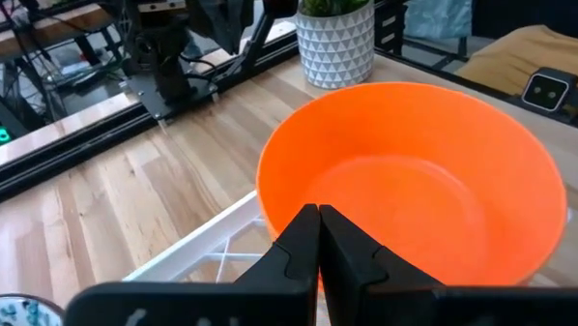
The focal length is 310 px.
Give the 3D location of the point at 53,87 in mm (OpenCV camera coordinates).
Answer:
(-1690, -541, 2262)

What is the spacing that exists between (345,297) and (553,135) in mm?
478

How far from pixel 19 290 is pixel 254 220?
0.351 metres

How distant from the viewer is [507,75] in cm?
65.1

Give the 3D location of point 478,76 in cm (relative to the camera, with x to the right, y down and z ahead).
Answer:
(40.7, -18.4, 66.0)

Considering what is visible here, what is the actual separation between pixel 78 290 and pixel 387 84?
1.284 feet

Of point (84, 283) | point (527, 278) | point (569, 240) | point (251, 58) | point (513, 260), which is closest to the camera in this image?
point (527, 278)

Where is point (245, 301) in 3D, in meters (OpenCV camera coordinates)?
(-0.005, 0.015, 0.034)

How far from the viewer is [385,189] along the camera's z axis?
0.175 metres

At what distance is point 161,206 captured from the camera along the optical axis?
1.396ft

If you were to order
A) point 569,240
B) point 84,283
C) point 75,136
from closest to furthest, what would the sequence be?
1. point 569,240
2. point 84,283
3. point 75,136

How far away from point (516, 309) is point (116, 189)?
0.515 meters

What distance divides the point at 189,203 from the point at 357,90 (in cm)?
31.5

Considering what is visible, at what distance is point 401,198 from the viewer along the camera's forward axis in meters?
0.170

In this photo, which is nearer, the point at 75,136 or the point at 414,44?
the point at 75,136

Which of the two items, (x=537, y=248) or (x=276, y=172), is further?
(x=276, y=172)

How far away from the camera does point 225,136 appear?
51.4cm

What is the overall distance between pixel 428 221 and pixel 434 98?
6.4 centimetres

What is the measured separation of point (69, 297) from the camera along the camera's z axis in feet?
1.144

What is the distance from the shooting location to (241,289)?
0.034 meters

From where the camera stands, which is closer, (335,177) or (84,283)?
(335,177)

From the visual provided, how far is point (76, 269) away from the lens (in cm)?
37.5

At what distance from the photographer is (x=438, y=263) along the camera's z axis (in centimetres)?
14.5
